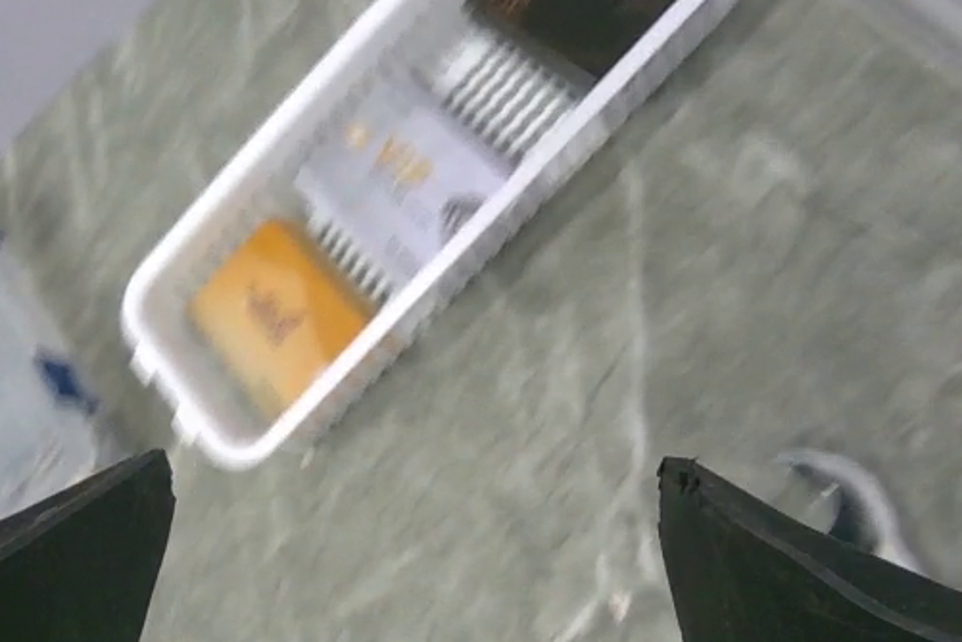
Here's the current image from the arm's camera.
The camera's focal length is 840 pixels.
- Can you confirm whether the gripper is to the right of the orange-gold credit card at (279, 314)? Yes or no?
- Yes.
- is the white slotted plastic basket at (409, 37) farther than 10cm from the gripper fingertips, measured straight-line? Yes or no?
- Yes.
- Vertical direction only, in the image: which way is the orange-gold credit card from the white slotted plastic basket at (409, 37), up or down?
- Down.
